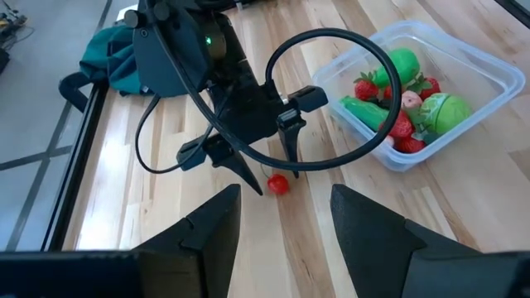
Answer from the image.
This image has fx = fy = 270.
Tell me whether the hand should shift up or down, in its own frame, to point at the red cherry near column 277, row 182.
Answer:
It's down.
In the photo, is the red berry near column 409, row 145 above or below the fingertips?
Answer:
The red berry near column 409, row 145 appears above the fingertips in the photo.
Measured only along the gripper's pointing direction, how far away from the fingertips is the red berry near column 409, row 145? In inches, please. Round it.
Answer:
Looks like 8 inches.
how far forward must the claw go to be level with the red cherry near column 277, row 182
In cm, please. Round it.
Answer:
About 20 centimetres, forward only.
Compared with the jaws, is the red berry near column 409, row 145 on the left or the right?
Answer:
Right for the red berry near column 409, row 145.
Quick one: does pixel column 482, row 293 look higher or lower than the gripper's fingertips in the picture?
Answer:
Pixel column 482, row 293 is lower in the picture.
